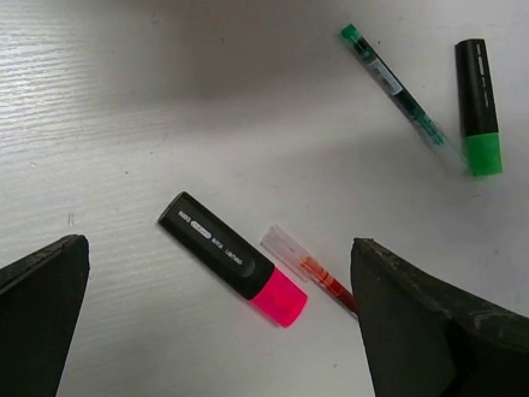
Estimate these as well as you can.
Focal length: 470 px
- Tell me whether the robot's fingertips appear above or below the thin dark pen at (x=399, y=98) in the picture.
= below
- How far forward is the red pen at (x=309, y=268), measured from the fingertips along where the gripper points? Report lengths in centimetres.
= 7.6
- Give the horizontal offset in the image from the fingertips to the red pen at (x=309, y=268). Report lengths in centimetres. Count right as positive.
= 5.4
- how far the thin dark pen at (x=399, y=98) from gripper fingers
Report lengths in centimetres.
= 23.8
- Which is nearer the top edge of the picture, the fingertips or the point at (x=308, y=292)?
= the fingertips
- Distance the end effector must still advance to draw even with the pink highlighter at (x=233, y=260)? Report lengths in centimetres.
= 6.4
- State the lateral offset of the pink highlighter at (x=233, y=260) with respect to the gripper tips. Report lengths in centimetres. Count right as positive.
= 0.5
